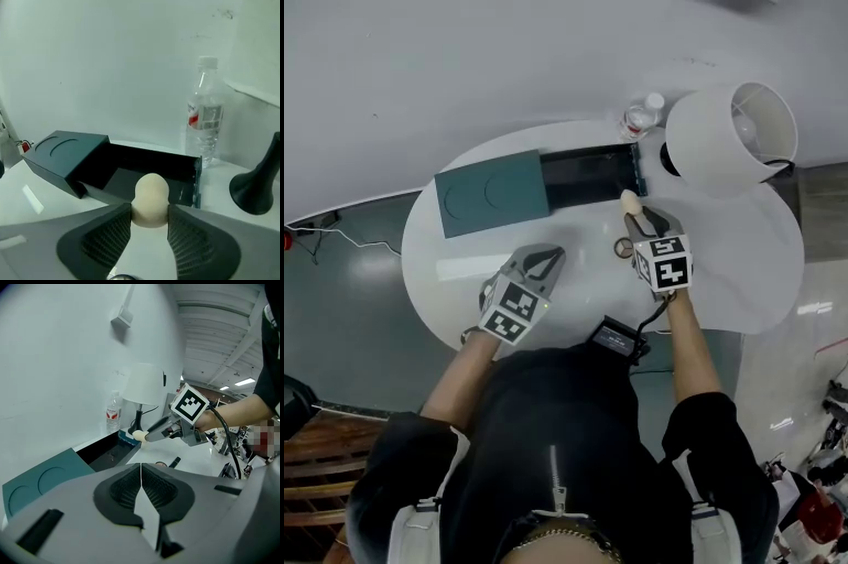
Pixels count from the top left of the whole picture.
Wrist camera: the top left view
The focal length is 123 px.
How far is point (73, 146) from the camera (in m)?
0.281
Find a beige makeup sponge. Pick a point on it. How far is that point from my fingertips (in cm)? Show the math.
Where the fingertips would meet: at (143, 203), depth ≈ 10.7 cm
Beige makeup sponge: at (151, 198), depth ≈ 11.6 cm
Ahead = object depth - fingertip depth = 11.6 - 10.7 = 0.9 cm
Right of the fingertips ≈ 0.8 cm
Down from the fingertips ≈ -0.1 cm
Straight-line distance = √(ahead² + right² + down²) = √(0.9² + 0.8² + (-0.1)²) = 1.2 cm
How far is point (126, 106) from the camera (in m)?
0.340
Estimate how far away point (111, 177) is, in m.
0.280
